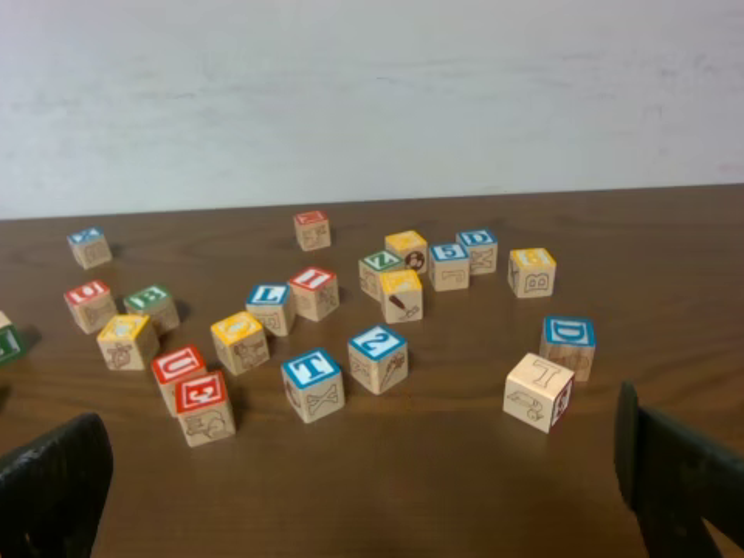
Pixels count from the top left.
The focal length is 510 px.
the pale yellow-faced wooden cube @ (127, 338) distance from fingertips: 32cm
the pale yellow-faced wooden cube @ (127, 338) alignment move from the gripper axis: left by 17cm; down by 12cm
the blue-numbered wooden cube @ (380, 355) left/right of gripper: right
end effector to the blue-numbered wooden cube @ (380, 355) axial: 21cm
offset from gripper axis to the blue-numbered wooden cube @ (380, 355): right by 1cm; down by 11cm
